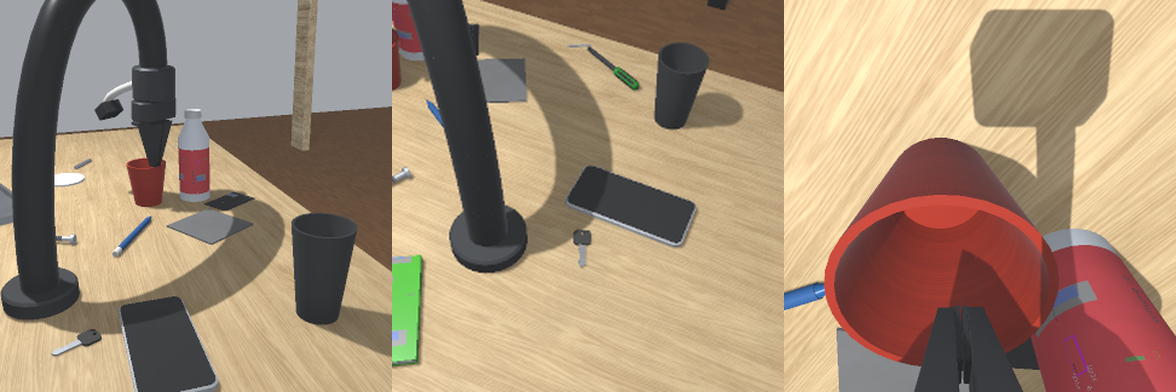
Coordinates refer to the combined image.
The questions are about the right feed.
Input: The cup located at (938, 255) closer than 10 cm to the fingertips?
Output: yep
